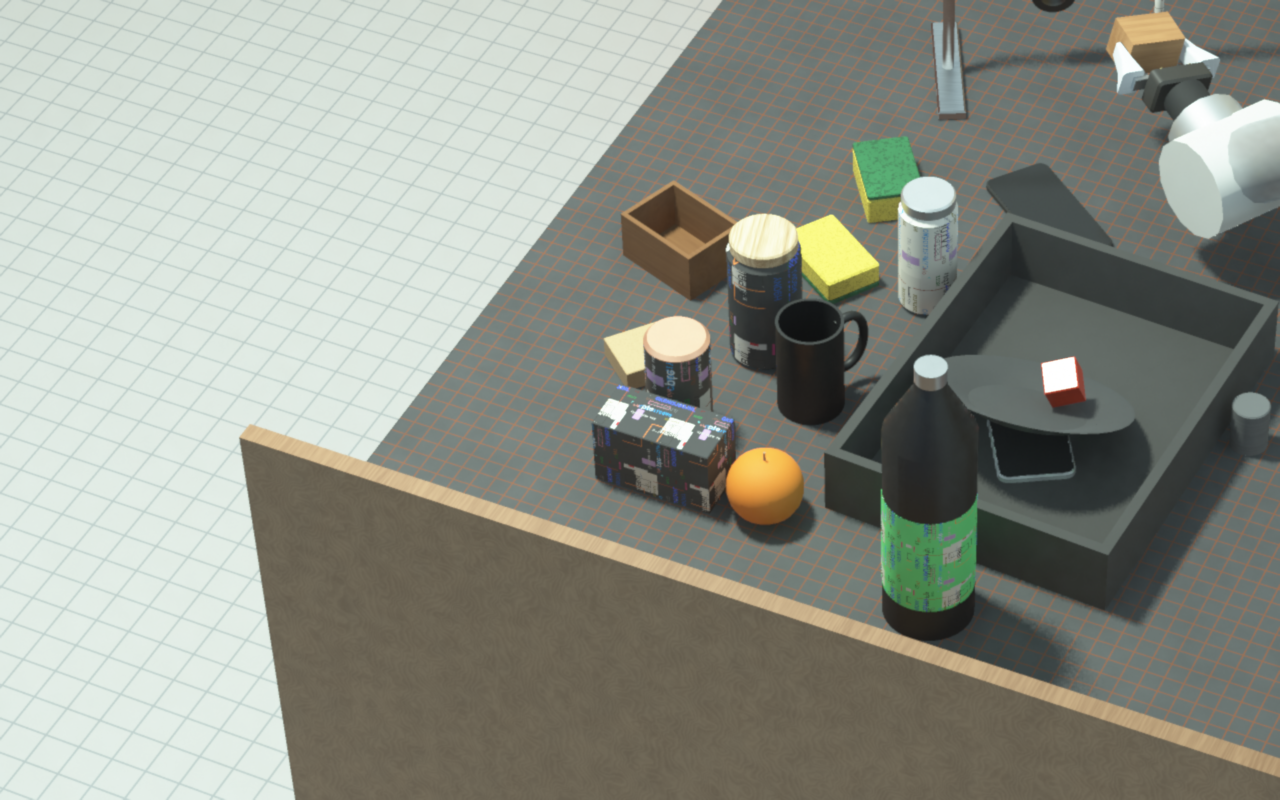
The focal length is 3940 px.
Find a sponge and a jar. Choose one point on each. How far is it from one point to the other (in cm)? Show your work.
Sponge: pixel (883, 175), depth: about 415.2 cm
Jar: pixel (927, 243), depth: about 397.1 cm
Difference in the image plane: about 8.6 cm
Depth difference = 415.2 - 397.1 = 18.1 cm
Total distance = sqrt(difference in the image plane^2 + depth difference^2) = sqrt(8.6^2 + 18.1^2) = 20.0 cm
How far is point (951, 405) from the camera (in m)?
3.546
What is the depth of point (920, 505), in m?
3.590
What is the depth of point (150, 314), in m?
5.401
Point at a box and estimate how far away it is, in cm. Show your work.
Location: (663, 448)
Opposite edges: (592, 425), (729, 468)
Size in pixels = sqrt((729 - 592)^2 + (468 - 425)^2) = 144 px
True size: about 14.0 cm
Depth = focal length * true size / size in pixels = 3940 * 14.0 / 144 = 383.1 cm
